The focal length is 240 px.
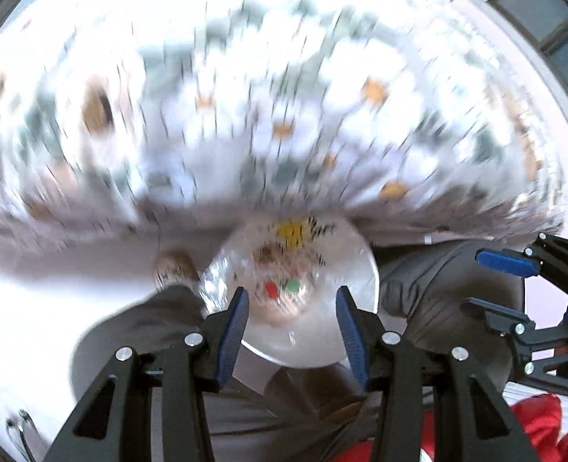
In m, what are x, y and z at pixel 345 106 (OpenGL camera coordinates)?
(0.036, 0.074, -0.126)

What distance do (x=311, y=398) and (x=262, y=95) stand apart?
49.3 centimetres

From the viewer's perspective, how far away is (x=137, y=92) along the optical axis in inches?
4.11

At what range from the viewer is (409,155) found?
146 millimetres

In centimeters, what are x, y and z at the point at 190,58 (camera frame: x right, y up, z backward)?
(-5.4, 9.9, -10.3)

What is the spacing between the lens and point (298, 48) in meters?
0.11

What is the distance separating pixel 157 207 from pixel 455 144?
233mm

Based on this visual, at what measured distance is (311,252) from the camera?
0.51 metres

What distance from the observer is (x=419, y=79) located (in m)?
0.13

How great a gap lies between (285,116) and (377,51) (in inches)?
3.23

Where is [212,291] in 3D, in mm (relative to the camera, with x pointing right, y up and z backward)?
(-85, -71, -269)

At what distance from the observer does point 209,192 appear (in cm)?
15.8

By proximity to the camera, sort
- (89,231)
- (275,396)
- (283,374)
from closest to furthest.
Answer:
(89,231) → (275,396) → (283,374)

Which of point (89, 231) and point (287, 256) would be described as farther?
point (287, 256)

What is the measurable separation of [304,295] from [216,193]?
0.47 metres

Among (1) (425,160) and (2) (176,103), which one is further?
(1) (425,160)

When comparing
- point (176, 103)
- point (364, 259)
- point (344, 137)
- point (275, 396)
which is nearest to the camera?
point (176, 103)

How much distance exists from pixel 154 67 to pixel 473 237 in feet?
1.74

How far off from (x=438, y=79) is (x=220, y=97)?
0.16 meters

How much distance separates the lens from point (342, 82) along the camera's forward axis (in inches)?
4.71

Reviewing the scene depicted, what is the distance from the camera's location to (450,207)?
7.74 inches

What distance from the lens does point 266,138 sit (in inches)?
5.27

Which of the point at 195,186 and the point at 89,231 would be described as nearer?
the point at 195,186
